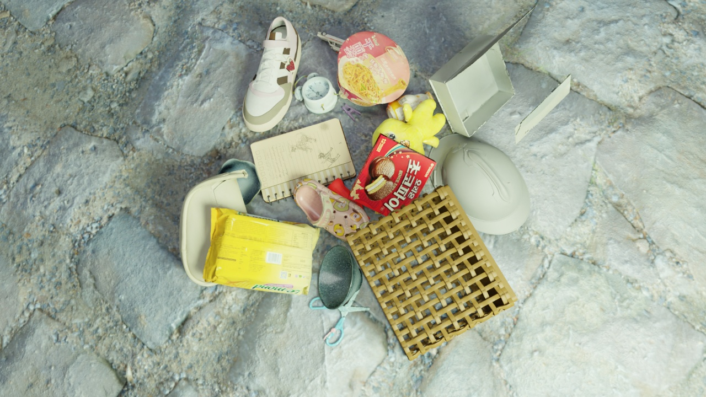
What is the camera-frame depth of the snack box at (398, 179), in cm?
109.6
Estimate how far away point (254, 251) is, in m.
1.037
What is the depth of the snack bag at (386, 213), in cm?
114.7
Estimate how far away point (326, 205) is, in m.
1.073
